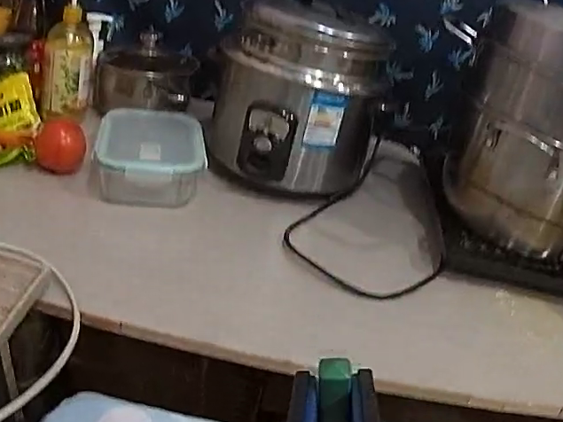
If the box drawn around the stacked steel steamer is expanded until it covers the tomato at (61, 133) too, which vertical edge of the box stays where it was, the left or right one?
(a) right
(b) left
a
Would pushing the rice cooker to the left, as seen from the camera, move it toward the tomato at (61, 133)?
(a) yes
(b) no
a
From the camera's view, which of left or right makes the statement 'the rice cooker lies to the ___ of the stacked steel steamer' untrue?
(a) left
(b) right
b
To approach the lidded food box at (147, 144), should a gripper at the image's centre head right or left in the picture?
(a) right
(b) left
b
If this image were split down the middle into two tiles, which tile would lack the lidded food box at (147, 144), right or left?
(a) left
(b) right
b
